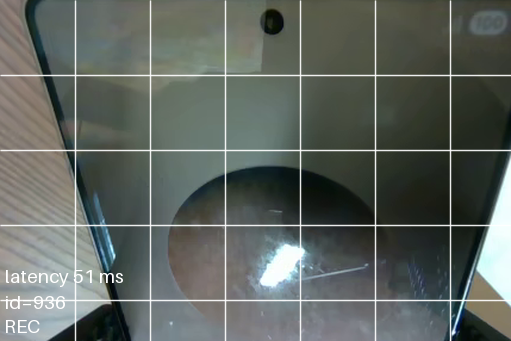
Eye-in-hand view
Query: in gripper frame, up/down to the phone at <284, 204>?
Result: up 3.6 cm
